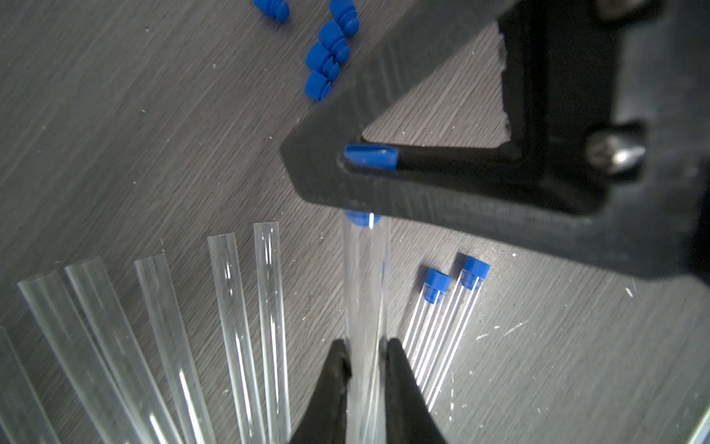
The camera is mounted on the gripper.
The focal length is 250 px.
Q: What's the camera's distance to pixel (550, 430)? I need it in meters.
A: 0.191 meters.
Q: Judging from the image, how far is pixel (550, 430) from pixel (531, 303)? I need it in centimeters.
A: 9.3 centimeters.
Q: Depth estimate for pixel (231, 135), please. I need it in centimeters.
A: 16.7 centimeters.
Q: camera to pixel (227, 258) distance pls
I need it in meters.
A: 0.167 meters.
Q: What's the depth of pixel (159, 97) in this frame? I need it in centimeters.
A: 16.2 centimeters.
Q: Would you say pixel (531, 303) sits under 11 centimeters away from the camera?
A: No.
